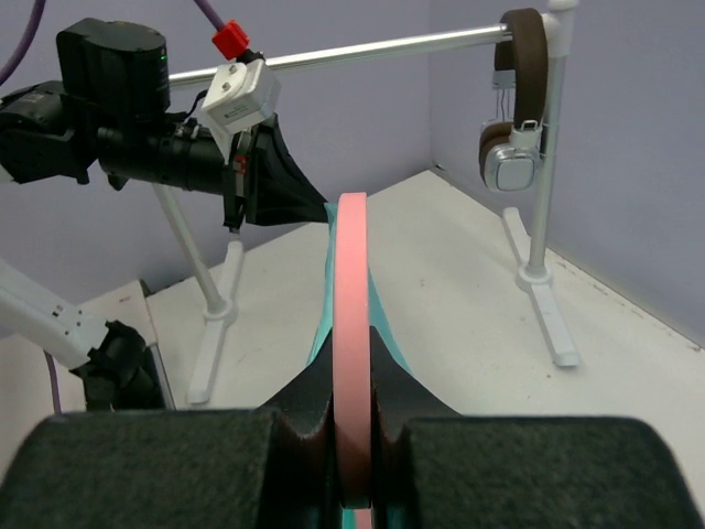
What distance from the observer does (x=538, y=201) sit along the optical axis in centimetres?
63.5

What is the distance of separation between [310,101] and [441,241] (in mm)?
385

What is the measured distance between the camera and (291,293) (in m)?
0.818

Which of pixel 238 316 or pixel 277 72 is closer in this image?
pixel 277 72

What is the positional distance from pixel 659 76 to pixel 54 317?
820mm

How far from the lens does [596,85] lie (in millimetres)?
637

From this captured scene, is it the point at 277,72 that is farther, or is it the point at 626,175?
the point at 626,175

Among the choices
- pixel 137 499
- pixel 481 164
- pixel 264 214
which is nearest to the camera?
pixel 137 499

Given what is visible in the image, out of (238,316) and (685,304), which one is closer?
(685,304)

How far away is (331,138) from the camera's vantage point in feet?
3.078

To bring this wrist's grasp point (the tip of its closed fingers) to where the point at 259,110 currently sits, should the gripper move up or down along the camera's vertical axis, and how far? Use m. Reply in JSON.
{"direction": "up", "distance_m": 0.130}

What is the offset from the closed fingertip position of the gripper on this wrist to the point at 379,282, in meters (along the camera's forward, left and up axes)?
(0.661, -0.035, -0.003)

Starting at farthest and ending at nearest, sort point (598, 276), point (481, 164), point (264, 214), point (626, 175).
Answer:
point (598, 276)
point (626, 175)
point (481, 164)
point (264, 214)

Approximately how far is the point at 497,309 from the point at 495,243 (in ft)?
0.560

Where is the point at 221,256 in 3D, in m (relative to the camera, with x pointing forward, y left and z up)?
(0.963, 0.310, 0.034)

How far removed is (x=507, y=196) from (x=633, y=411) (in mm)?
477

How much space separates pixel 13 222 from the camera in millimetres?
722

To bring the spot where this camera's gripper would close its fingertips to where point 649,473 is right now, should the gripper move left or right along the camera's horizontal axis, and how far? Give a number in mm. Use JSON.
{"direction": "right", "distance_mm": 22}

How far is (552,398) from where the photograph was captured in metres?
0.601

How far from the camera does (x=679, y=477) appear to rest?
0.031 meters

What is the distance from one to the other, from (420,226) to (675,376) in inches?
20.01

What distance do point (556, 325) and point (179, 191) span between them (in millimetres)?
715

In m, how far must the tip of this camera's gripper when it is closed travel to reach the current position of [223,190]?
0.277

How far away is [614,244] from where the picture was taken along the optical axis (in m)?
0.730

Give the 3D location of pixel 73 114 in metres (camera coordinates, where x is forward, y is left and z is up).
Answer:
(0.339, 0.228, 0.124)

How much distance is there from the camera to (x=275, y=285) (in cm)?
84.0

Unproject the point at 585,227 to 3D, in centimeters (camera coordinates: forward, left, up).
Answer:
(77.2, -40.2, 7.8)
